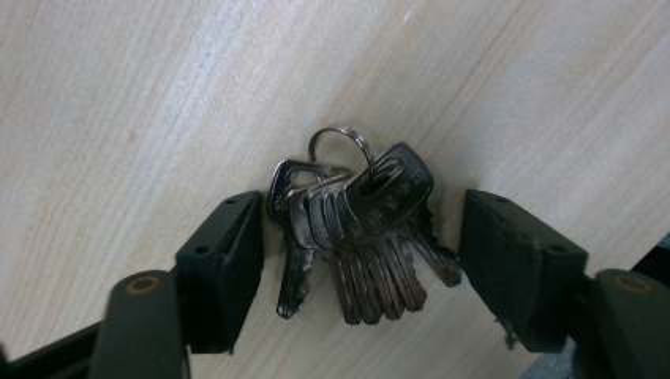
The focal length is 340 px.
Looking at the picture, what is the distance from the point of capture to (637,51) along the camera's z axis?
89 millimetres

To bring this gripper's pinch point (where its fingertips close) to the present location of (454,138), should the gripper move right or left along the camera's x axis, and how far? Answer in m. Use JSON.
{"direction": "right", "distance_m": 0.024}

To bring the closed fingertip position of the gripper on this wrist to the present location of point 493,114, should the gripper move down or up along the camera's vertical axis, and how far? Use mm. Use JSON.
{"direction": "up", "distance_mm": 28}

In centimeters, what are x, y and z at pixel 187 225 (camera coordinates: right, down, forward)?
(-4.5, 1.1, 10.4)

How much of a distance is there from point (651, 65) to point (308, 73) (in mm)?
91

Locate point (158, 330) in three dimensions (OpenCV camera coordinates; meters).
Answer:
(-0.027, 0.021, 0.052)

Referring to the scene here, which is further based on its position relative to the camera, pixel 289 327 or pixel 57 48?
pixel 289 327

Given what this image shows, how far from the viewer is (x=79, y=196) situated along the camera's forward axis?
0.101m

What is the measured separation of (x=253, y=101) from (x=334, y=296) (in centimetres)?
6.5

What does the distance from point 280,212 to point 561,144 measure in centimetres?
8.2

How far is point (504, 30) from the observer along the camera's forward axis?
8.8 centimetres

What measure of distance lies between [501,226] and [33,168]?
0.126m

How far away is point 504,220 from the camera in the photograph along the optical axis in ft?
0.242

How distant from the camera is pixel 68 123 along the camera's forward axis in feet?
0.309

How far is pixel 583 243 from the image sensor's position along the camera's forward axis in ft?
0.349

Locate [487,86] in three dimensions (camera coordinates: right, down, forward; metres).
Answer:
(0.041, -0.028, 0.092)

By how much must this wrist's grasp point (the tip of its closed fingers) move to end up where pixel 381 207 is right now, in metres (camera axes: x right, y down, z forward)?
(0.003, -0.002, -0.017)

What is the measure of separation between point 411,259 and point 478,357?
0.154 ft

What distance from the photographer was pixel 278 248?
10.1 cm

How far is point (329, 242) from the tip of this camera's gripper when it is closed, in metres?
0.019

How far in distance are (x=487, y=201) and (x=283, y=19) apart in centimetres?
6.8

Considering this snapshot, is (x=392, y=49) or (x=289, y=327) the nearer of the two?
(x=392, y=49)

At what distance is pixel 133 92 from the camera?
0.092 meters

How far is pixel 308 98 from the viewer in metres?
0.093
